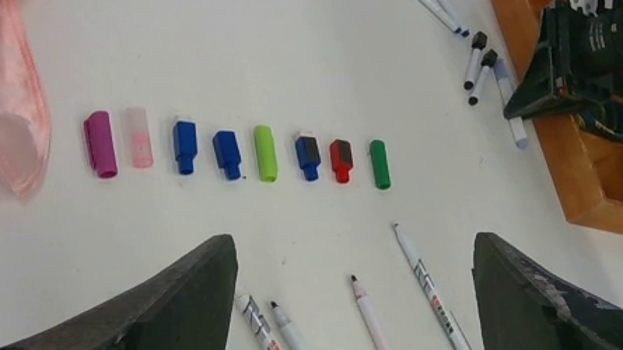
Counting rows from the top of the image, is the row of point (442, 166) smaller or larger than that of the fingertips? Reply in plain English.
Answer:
The row number is smaller for point (442, 166).
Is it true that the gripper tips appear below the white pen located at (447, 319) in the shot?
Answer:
No.
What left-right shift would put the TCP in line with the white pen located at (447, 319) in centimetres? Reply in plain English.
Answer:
The left-right offset of the white pen located at (447, 319) with respect to the end effector is 6.7 cm right.
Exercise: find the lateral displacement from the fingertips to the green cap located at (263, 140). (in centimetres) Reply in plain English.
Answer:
To be in line with the green cap located at (263, 140), the fingertips should slide 6.5 cm left.
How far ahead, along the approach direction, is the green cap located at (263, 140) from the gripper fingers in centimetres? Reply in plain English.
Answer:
In the gripper's forward direction, the gap from the tips to the green cap located at (263, 140) measures 18.7 cm.
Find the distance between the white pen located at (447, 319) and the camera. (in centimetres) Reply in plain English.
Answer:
The white pen located at (447, 319) is at a depth of 40.5 cm.
